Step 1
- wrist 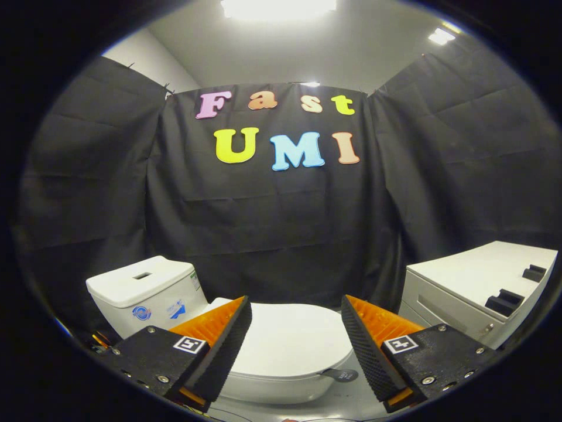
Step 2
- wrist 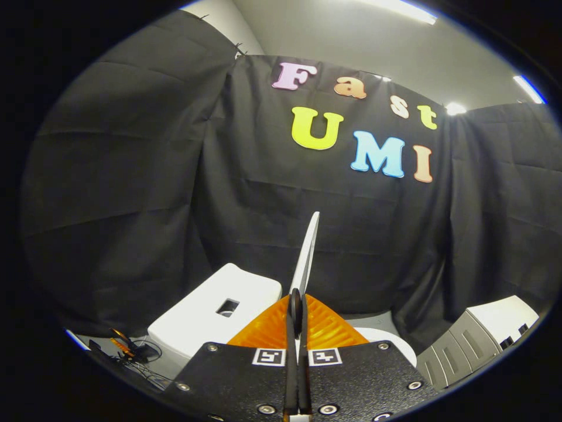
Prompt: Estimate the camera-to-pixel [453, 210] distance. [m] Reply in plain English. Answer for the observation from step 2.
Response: Pixel [453, 210] appears at a camera distance of 0.92m.

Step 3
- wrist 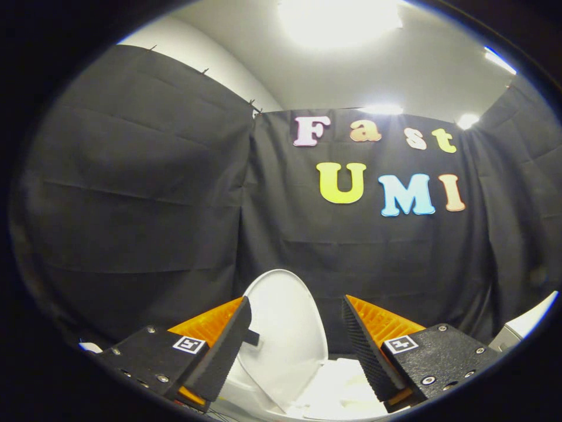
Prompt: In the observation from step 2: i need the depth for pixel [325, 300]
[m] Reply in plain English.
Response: The camera sees pixel [325, 300] at a depth of 1.07m.

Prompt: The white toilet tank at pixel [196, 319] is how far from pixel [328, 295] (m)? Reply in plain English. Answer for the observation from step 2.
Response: Taking depth into account, pixel [328, 295] and the white toilet tank at pixel [196, 319] are 0.99m apart.

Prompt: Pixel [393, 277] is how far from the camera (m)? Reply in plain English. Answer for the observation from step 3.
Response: Pixel [393, 277] has a depth from the camera of 0.92m.

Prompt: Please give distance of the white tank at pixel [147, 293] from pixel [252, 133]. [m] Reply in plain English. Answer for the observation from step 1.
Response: The 3D distance between the white tank at pixel [147, 293] and pixel [252, 133] comes to 1.33m.

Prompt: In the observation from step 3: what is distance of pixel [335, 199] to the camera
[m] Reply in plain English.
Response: The camera is separated from pixel [335, 199] by 1.20m.

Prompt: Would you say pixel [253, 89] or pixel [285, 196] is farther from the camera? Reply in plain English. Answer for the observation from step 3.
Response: From the camera's viewpoint, the farther of pixel [253, 89] and pixel [285, 196] is pixel [253, 89].

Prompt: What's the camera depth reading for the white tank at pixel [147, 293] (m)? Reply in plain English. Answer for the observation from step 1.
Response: The depth of the white tank at pixel [147, 293] is 0.33m.

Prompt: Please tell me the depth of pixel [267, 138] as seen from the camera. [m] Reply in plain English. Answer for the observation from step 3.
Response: Pixel [267, 138] lies at roughly 1.42m from the camera.

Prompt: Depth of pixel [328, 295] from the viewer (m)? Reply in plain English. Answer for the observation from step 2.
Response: Pixel [328, 295] is at a depth of 1.07m.

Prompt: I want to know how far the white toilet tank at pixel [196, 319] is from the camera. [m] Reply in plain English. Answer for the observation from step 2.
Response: The distance from the camera to the white toilet tank at pixel [196, 319] is 0.28m.

